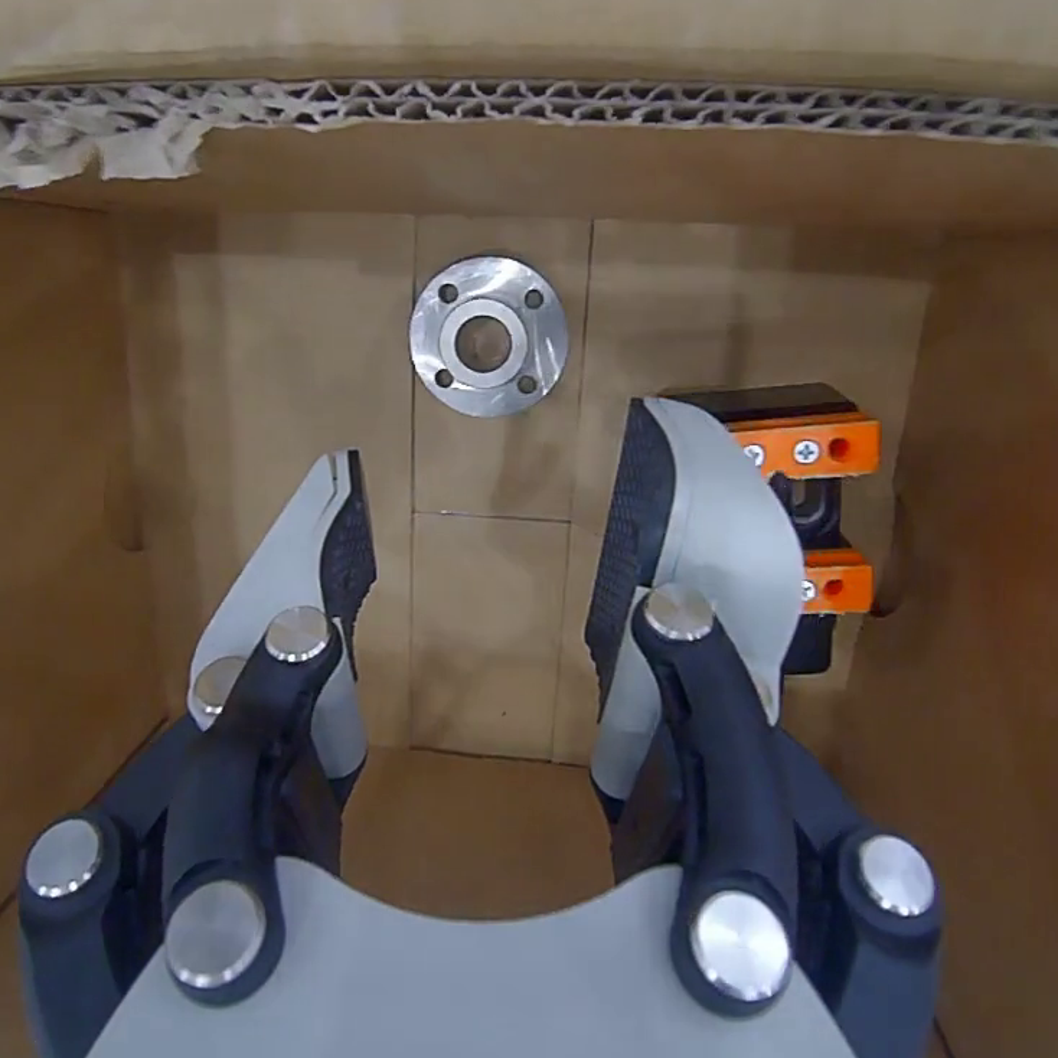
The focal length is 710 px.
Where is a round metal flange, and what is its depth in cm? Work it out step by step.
Position in the image: (486, 336)
Edge pixels: (489, 255), (489, 415)
Span in the image = 415 - 255 = 160 px
Actual span ~ 5.7 cm
Distance from the camera = focal length * actual span / span in the image = 710 * 5.7 / 160 = 25.3 cm
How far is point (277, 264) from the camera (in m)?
0.26
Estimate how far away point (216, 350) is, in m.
0.27
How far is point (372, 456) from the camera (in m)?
0.28
